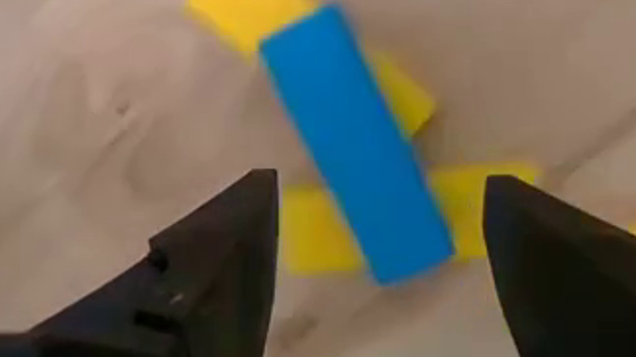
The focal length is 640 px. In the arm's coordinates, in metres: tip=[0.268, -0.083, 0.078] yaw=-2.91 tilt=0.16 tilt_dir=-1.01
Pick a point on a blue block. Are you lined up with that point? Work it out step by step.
Blue block: pixel (356, 145)
Spot straight below the gripper: (369, 114)
Offset right in the image ~ -0.003 m
Offset up in the image ~ -0.010 m
Image right, in the arm's axes = (cos(yaw), sin(yaw)) = (cos(-2.91), sin(-2.91)) = (-0.973, -0.230)
Image up, in the arm's axes = (-sin(yaw), cos(yaw)) = (0.230, -0.973)
Move = offset right * image right + offset up * image up = -0.003 * (-0.973, -0.230) + (-0.010) * (0.230, -0.973) = (0.001, 0.010) m
Target = tip + move = (0.268, -0.083) + (0.001, 0.010) = (0.269, -0.073) m
Distance to move = sqrt(0.001**2 + 0.010**2) = 0.010 m
Lined up (within 0.02 m)? 0.010 < 0.02, so yes
